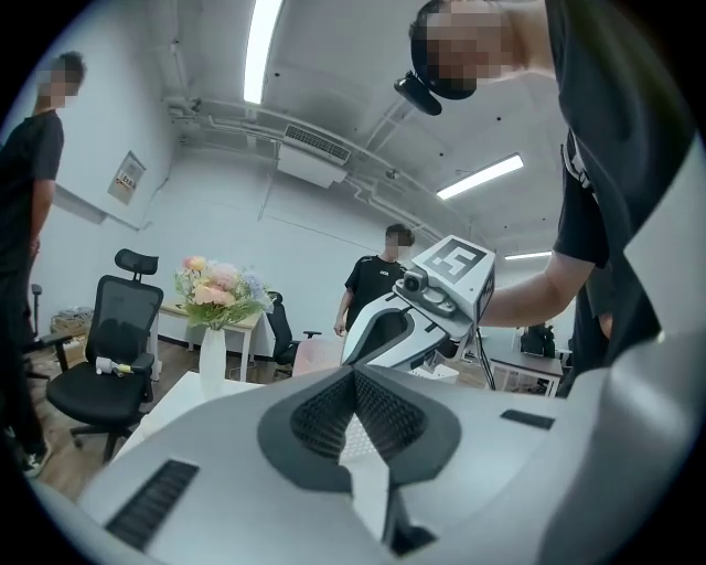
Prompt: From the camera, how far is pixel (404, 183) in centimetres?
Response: 273

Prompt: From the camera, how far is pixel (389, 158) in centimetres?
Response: 248

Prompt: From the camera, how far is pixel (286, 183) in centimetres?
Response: 241

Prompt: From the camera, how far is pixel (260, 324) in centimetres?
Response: 221

